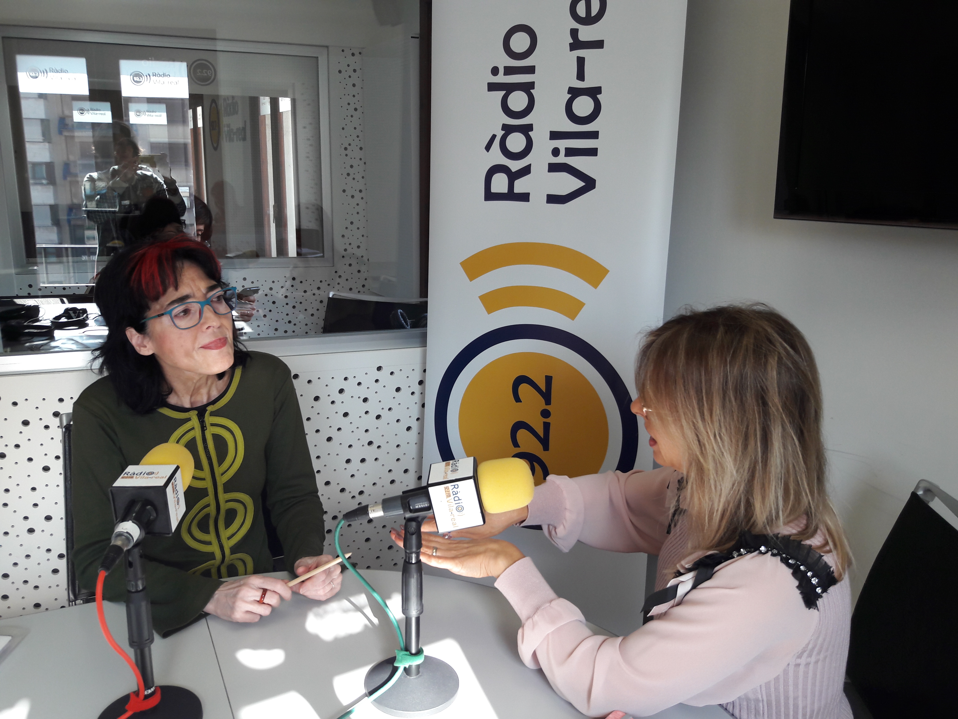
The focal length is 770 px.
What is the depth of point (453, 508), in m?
0.98
